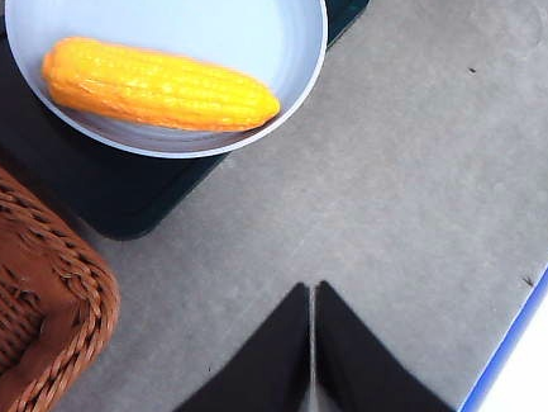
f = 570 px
Question: When the corn at (136, 85) is dragged toward the photo's centre, which side of it trails, left or right?
Answer: left

Question: Sharing only one half of the picture, right or left, which half would mostly show the corn at (136, 85)?
Answer: left

